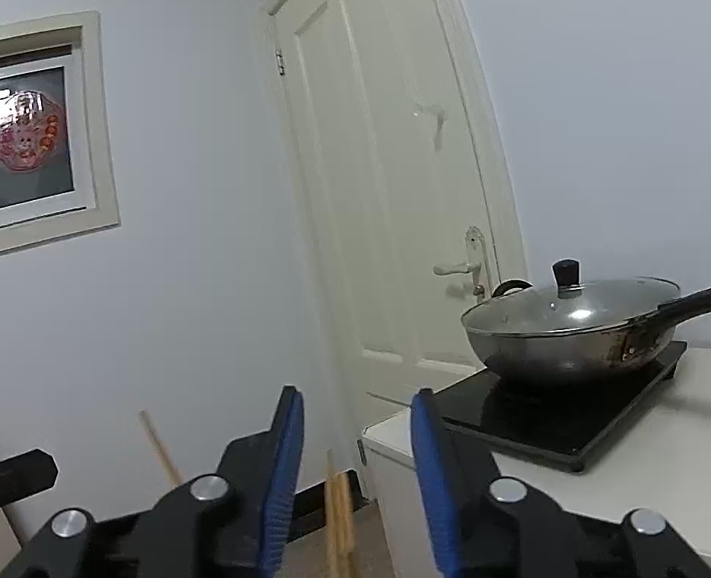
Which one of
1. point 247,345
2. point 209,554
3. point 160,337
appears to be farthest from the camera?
point 247,345

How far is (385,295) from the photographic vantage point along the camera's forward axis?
1429 mm

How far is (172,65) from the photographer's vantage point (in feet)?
5.01

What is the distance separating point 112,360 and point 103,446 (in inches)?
12.16

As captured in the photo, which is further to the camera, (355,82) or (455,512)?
(355,82)

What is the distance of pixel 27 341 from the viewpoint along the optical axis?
4.206ft

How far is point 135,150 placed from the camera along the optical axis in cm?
147.2

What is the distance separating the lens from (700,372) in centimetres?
55.3

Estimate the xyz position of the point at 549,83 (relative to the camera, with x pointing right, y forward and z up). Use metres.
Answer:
(0.374, 0.790, 0.395)

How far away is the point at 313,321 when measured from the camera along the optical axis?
1798mm

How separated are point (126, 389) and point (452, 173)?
1242 millimetres

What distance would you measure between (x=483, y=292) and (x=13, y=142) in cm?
164.0

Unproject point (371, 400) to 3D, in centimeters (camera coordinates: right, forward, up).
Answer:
(5.7, 163.9, -39.5)

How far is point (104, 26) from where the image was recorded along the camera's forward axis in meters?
1.39

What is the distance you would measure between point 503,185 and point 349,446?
4.235 feet

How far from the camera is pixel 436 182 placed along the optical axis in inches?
44.19

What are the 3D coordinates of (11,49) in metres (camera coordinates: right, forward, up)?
(-1.294, 1.240, 0.892)

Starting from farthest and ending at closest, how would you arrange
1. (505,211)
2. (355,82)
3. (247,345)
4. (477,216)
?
(247,345) → (355,82) → (477,216) → (505,211)

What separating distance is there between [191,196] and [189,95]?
0.39 meters

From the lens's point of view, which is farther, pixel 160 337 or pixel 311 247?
pixel 311 247

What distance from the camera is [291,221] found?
1.75 metres

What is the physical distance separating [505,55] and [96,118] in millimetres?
1342
